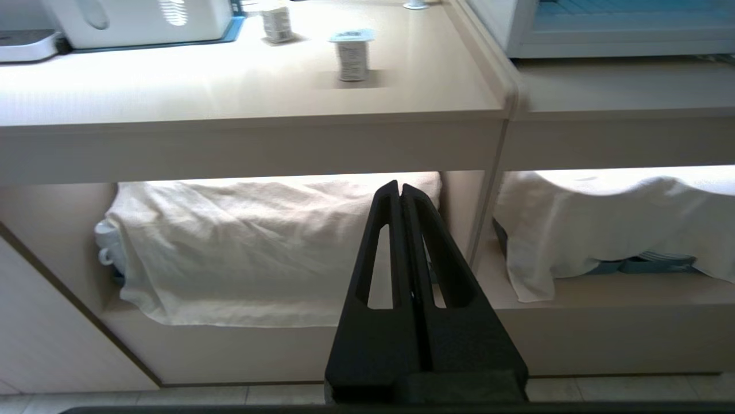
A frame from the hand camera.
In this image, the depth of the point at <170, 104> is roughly 0.524 meters.
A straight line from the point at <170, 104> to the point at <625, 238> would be 0.908 meters long.
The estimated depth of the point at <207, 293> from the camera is 0.856 meters.
